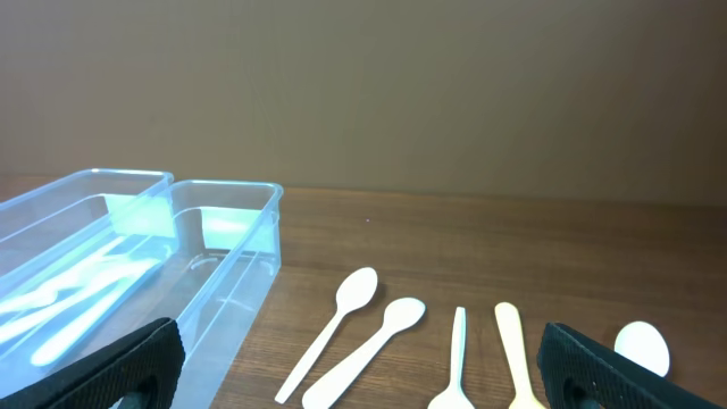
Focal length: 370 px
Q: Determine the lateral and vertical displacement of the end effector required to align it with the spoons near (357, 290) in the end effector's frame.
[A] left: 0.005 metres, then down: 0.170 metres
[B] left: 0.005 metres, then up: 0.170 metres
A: A
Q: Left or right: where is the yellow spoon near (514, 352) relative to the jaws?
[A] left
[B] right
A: B
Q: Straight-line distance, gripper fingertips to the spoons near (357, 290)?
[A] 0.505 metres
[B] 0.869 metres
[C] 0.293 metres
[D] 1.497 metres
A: C
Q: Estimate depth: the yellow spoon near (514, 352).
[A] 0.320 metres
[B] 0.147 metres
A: A
